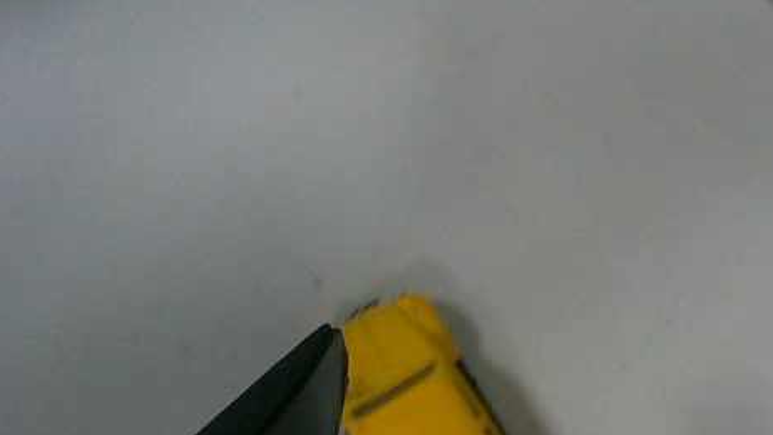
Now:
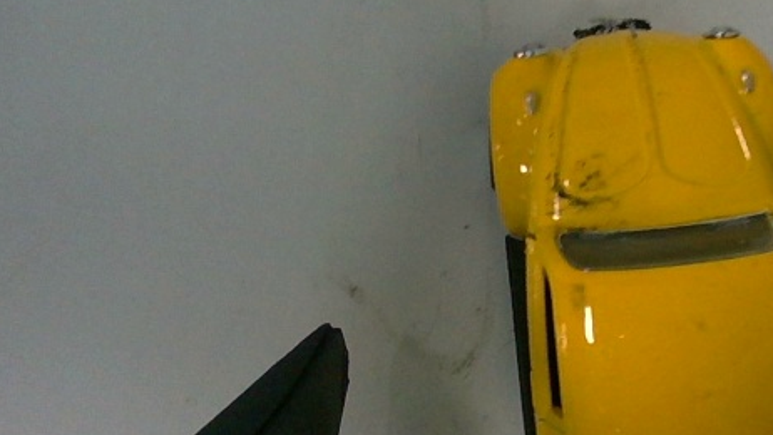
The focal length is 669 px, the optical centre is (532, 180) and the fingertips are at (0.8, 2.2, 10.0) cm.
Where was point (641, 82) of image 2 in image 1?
[368, 336]
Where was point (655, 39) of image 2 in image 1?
[372, 313]
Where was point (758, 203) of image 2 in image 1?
[430, 359]
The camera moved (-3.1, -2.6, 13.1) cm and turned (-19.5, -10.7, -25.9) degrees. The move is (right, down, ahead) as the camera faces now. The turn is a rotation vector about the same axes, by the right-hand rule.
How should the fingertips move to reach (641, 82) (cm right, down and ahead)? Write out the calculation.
Same point in image 1: (368, 336)
Lens distortion: small
Without the rotation = (368, 336) rotated by (19.5, 10.7, 25.9) degrees = (494, 54)
Shift in x = 494 - 641 = -147 px
Pixels from centre = 494 - 532 = -38 px
Depth = (focal length × move right - pixels from centre × move ahead) / shift = (669 × (-3.1) - (-38) × 13.1) / (-147) = (-2073.9 - (-497.8)) / (-147) = -1576.1 / (-147) = 10.7 cm
Right of the camera = (x - centre x) × depth / focal length = (641 - 532) × 10.7 / 669 = 1.7 cm
Down from the camera = (y - centre y) × depth / focal length = (82 - 180) × 10.7 / 669 = -1.6 cm
From the fingertips = (right, down, depth) - fingertips = (1.7, -1.6, 10.7) - (0.8, 2.2, 10.0) = (0.9, -3.8, 0.7) cm
If I closed now, would that point be between the fingertips? no
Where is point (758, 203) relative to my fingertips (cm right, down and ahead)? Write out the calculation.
Same point in image 1: (430, 359)
Lens distortion: small
Without the rotation = (430, 359) rotated by (19.5, 10.7, 25.9) degrees = (539, 101)
Shift in x = 539 - 758 = -219 px
Pixels from centre = 539 - 532 = 7 px
Depth = (focal length × move right - pixels from centre × move ahead) / shift = (669 × (-3.1) - 7 × 13.1) / (-219) = (-2073.9 - 91.7) / (-219) = -2165.6 / (-219) = 9.9 cm
Right of the camera = (x - centre x) × depth / focal length = (758 - 532) × 9.9 / 669 = 3.3 cm
Down from the camera = (y - centre y) × depth / focal length = (203 - 180) × 9.9 / 669 = 0.3 cm
From the fingertips = (right, down, depth) - fingertips = (3.3, 0.3, 9.9) - (0.8, 2.2, 10.0) = (2.5, -1.9, -0.1) cm
If I closed now, would that point be between the fingertips? maybe
